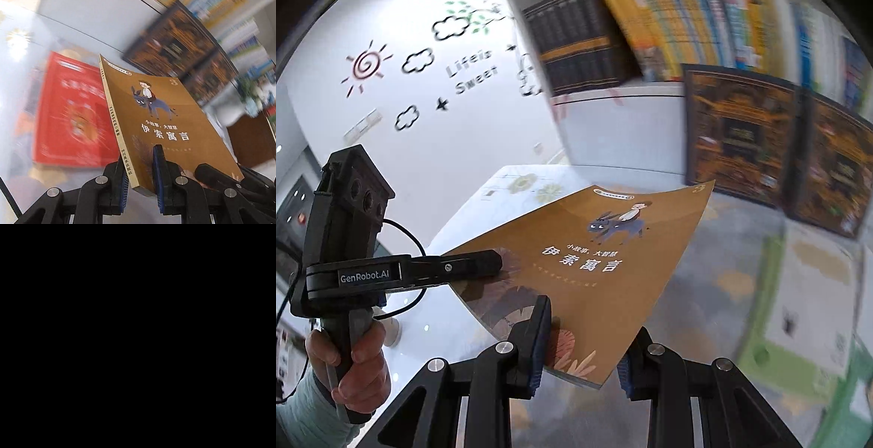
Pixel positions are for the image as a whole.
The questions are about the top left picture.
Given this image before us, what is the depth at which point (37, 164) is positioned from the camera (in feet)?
0.611

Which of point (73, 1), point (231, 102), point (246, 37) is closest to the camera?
point (73, 1)

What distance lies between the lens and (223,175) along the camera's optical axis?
13.5cm

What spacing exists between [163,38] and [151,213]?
0.429 metres

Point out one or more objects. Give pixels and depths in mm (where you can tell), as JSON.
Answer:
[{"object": "red book", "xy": [73, 112], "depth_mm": 258}, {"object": "paperback", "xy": [164, 122]}]

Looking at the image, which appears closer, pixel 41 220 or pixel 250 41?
pixel 41 220

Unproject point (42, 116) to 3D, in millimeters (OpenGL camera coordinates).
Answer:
(-147, -8, -214)

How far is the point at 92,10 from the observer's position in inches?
13.59

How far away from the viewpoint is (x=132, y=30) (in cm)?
41.2

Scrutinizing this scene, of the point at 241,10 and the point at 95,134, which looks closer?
the point at 95,134

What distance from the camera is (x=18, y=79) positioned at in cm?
22.2

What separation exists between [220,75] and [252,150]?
0.466 metres

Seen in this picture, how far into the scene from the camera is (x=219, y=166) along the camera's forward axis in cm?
16.6

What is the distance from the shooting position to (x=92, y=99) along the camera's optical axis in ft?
0.985

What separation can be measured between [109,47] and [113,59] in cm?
5.1

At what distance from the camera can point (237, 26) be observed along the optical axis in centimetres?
42.9

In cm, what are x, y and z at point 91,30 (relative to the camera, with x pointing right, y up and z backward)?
(-13.4, 23.2, -39.8)

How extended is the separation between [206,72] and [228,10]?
0.245 m
